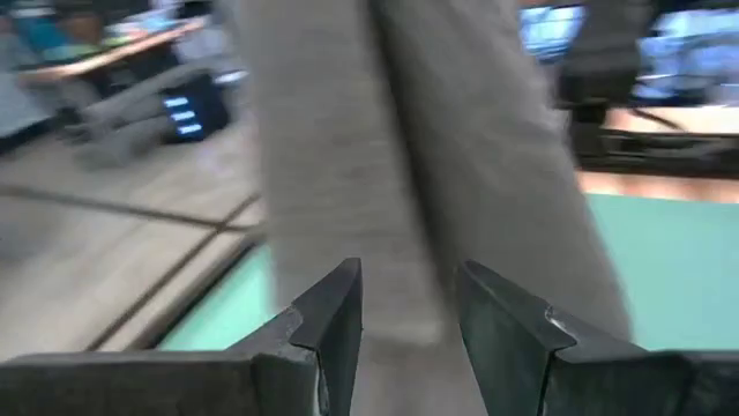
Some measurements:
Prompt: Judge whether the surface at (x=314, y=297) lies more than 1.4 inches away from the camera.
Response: Yes

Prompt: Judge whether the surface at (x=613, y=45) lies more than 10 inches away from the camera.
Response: Yes

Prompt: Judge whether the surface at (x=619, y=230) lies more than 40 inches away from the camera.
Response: No

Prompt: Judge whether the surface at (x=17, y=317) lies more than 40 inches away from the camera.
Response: Yes

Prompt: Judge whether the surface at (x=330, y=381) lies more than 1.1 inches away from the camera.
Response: Yes

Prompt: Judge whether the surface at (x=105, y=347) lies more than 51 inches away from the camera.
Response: Yes

